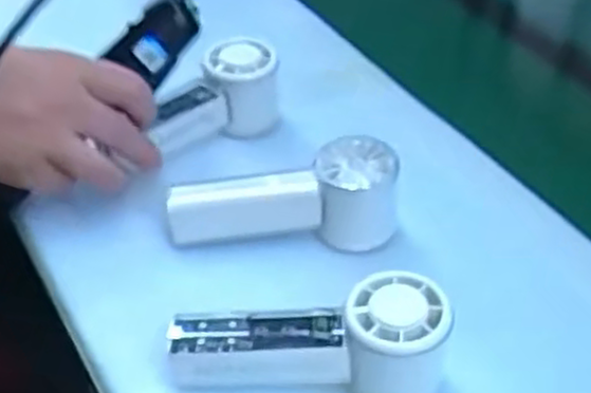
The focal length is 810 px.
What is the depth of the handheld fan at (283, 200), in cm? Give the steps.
Opposite edges: (167, 191), (396, 198)
Actual size: about 15.5 cm
Size in pixels = sqrt((396 - 167)^2 + (198 - 191)^2) = 229 px
Distance = focal length * actual size / size in pixels = 810 * 15.5 / 229 = 54.8 cm
